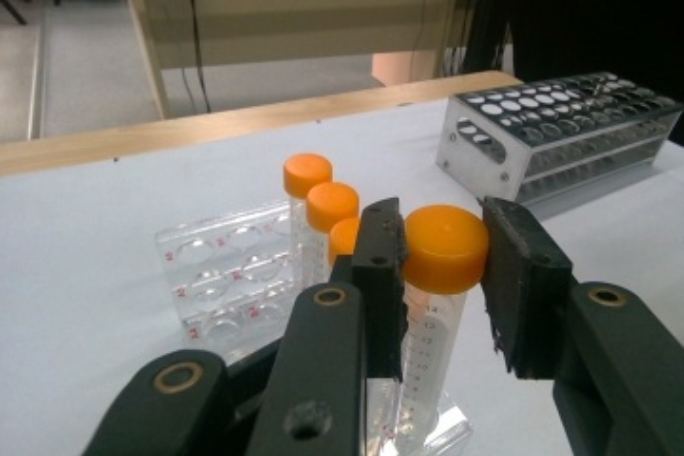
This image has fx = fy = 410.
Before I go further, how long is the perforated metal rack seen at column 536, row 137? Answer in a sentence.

At its longest, the perforated metal rack seen at column 536, row 137 measures roughly 26 centimeters.

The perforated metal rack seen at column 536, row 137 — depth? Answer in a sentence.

The estimated depth of the perforated metal rack seen at column 536, row 137 from the camera is 33 centimeters.

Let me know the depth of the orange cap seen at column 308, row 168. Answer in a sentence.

The camera sees the orange cap seen at column 308, row 168 at a depth of 17 centimeters.

